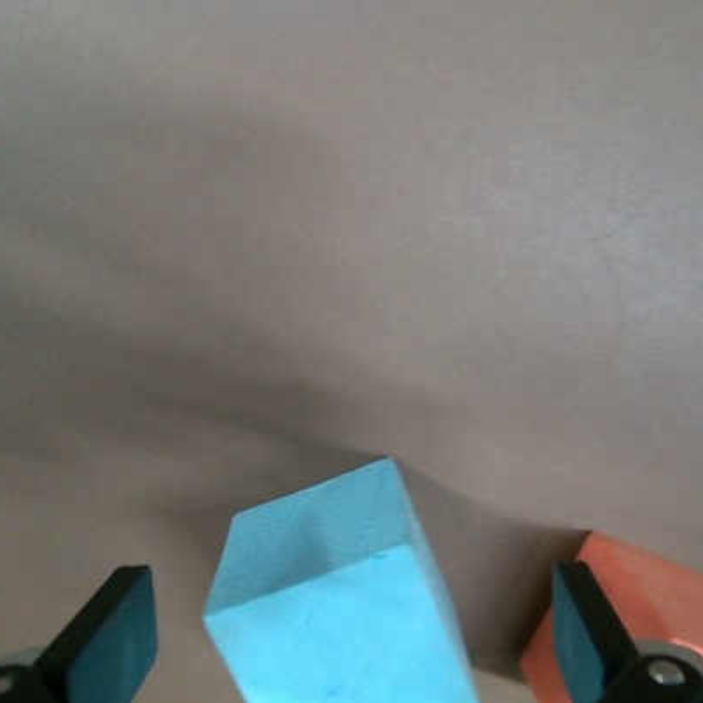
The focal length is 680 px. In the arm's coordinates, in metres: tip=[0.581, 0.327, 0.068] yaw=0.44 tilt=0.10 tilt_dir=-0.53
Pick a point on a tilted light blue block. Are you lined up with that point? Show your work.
Tilted light blue block: at (341, 619)
Where the gripper would land: (356, 486)
Error right in the picture ≈ -0.005 m
Error up in the picture ≈ -0.022 m
Picture right, in the arm's axes = (cos(yaw), sin(yaw)) = (cos(0.44), sin(0.44)) = (0.905, 0.426)
Picture up, in the arm's axes = (-sin(yaw), cos(yaw)) = (-0.426, 0.905)
Move = error right × picture right + error up × picture up = -0.005 × (0.905, 0.426) + (-0.022) × (-0.426, 0.905) = (0.005, -0.022) m
Target = tip + move = (0.581, 0.327) + (0.005, -0.022) = (0.586, 0.305) m
Distance to move = √(0.005² + (-0.022)²) = 0.023 m
Lined up (within 0.02 m)? 0.023 ≥ 0.02, so no
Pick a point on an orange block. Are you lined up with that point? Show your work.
Orange block: at (660, 623)
Where the gripper would land: (356, 486)
Error right in the picture ≈ 0.087 m
Error up in the picture ≈ -0.034 m
Picture right, in the arm's axes = (cos(yaw), sin(yaw)) = (cos(0.44), sin(0.44)) = (0.905, 0.426)
Picture up, in the arm's axes = (-sin(yaw), cos(yaw)) = (-0.426, 0.905)
Move = error right × picture right + error up × picture up = 0.087 × (0.905, 0.426) + (-0.034) × (-0.426, 0.905) = (0.093, 0.006) m
Target = tip + move = (0.581, 0.327) + (0.093, 0.006) = (0.674, 0.333) m
Distance to move = √(0.093² + 0.006²) = 0.093 m
Lined up (within 0.02 m)? 0.093 ≥ 0.02, so no
